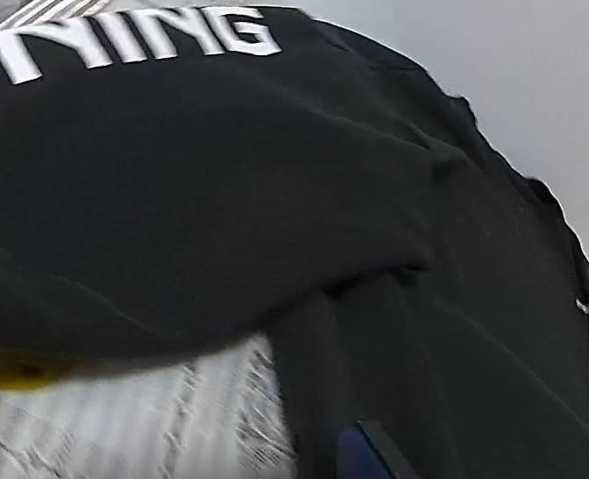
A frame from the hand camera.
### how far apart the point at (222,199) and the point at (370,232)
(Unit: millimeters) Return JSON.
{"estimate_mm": 64}

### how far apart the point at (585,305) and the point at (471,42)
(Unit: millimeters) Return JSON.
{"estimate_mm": 292}

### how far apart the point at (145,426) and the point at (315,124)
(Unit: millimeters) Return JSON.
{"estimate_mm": 176}

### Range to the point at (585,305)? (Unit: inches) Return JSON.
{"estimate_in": 20.2}

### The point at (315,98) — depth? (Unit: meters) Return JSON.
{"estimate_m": 0.308}

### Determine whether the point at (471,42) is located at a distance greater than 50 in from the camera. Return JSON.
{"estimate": false}

